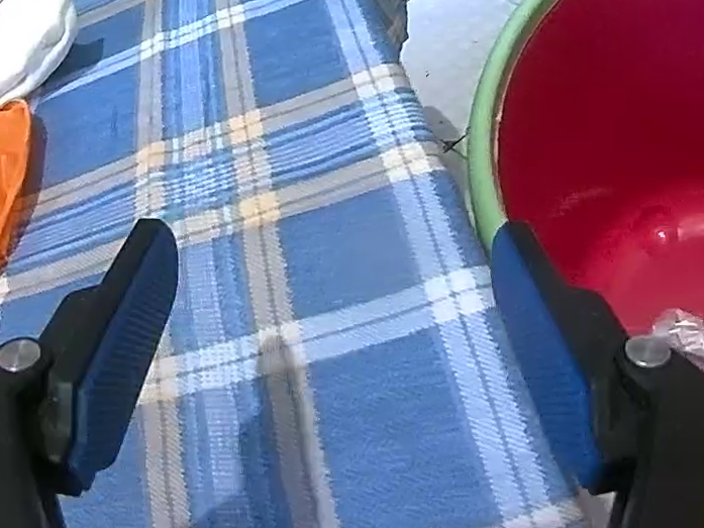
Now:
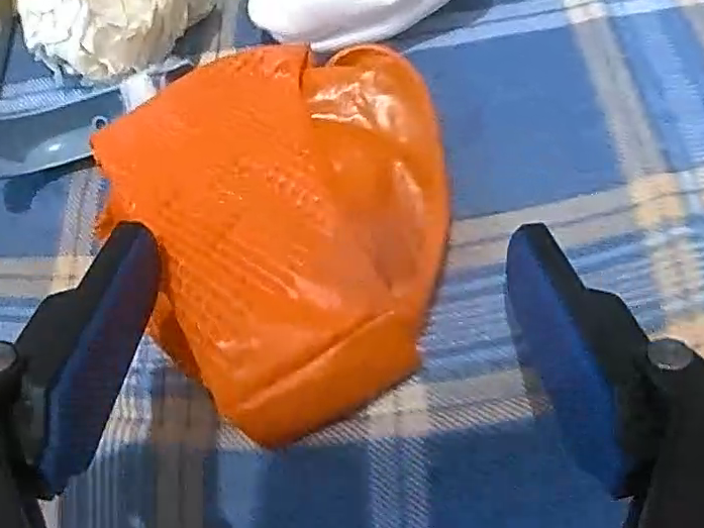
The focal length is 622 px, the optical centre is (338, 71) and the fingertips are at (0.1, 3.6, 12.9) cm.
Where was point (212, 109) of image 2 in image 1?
out of view
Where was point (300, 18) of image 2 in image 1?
out of view
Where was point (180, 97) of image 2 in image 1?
out of view
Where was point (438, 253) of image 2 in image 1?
[14, 207]
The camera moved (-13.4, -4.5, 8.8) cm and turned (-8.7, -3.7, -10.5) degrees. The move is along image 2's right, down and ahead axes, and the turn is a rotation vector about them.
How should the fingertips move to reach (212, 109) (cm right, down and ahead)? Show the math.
Same point in image 1: out of view, so can't triangulate
Estimated depth ~ 14.9 cm
Right of the camera = (x - centre x) * depth / focal length = (212 - 338) * 14.9 / 622 = -3.0 cm
Down from the camera = (y - centre y) * depth / focal length = (109 - 71) * 14.9 / 622 = 0.9 cm
From the fingertips = (right, down, depth) - fingertips = (-3.0, 0.9, 14.9) - (0.1, 3.6, 12.9) = (-3.1, -2.7, 2.0) cm
If I closed now, would that point be between the fingertips? no
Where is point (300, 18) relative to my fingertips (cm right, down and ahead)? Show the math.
Same point in image 1: out of view, so can't triangulate
Estimated depth ~ 17.3 cm
Right of the camera = (x - centre x) * depth / focal length = (300 - 338) * 17.3 / 622 = -1.1 cm
Down from the camera = (y - centre y) * depth / focal length = (18 - 71) * 17.3 / 622 = -1.5 cm
From the fingertips = (right, down, depth) - fingertips = (-1.1, -1.5, 17.3) - (0.1, 3.6, 12.9) = (-1.2, -5.1, 4.4) cm
If I closed now, would that point be between the fingertips? no
